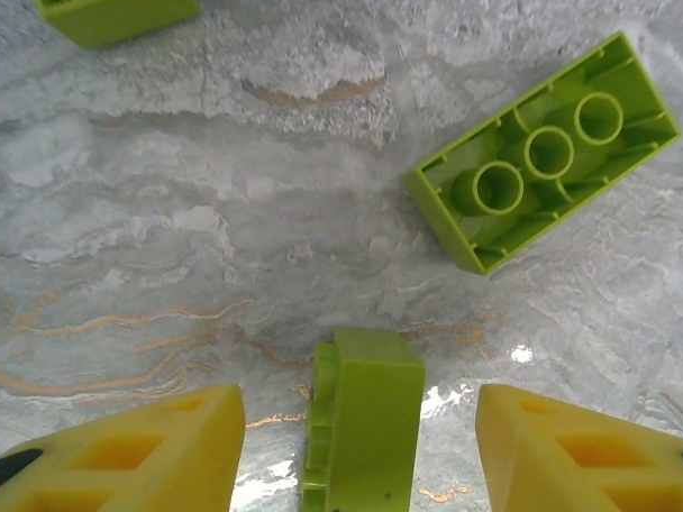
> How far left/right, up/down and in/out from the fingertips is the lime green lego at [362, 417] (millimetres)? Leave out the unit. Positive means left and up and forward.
[-1, -5, 3]
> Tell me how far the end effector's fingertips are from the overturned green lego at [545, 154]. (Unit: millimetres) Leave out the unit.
81
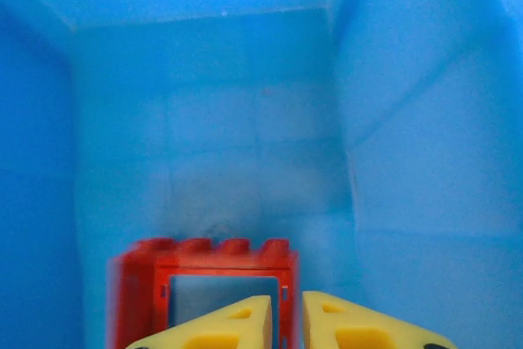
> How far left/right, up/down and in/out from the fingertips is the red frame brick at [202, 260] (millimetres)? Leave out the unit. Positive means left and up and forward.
[26, 2, 18]
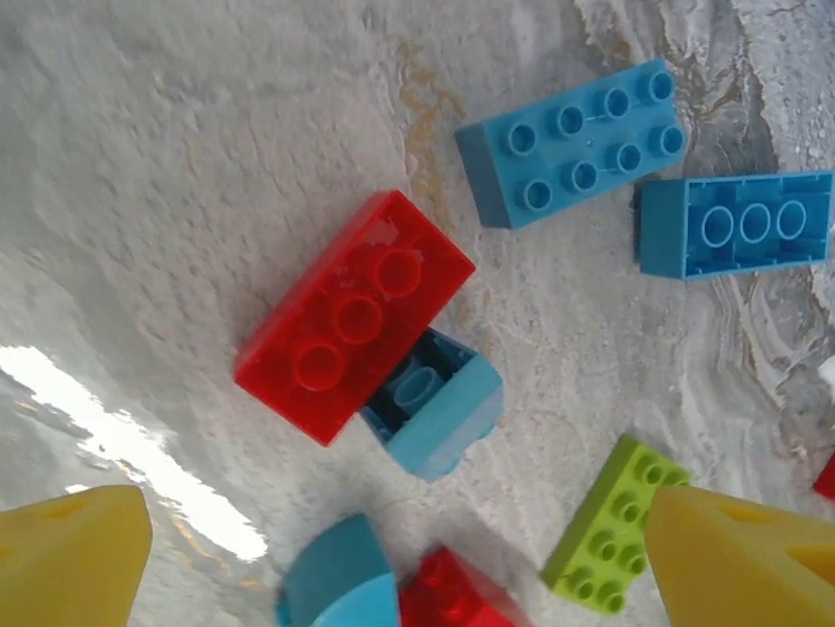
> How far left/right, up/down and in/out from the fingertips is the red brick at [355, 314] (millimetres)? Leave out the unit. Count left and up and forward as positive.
[11, 7, 62]
